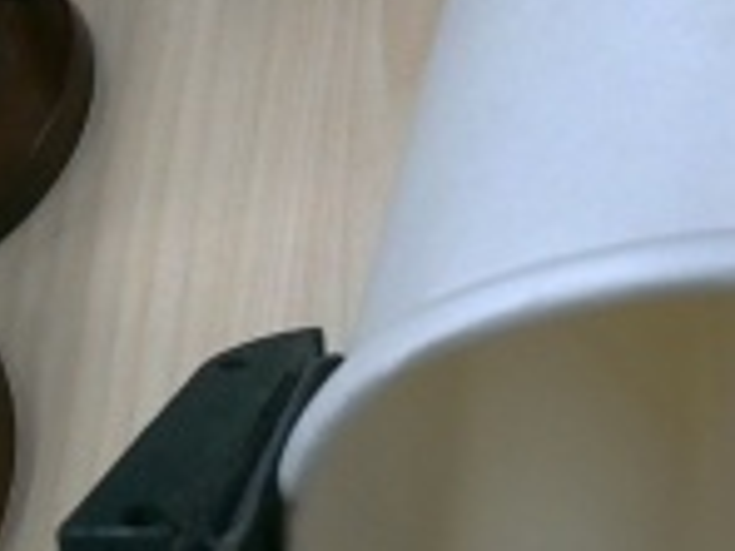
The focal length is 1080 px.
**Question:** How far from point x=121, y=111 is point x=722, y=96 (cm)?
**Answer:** 23.4 cm

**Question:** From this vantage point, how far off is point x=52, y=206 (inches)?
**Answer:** 10.8 in

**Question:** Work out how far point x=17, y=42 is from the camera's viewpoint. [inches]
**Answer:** 11.4 in

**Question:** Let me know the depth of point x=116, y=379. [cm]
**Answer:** 24.6 cm

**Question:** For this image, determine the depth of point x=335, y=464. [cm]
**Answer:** 7.3 cm

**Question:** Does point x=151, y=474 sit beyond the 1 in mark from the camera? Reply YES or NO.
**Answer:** YES

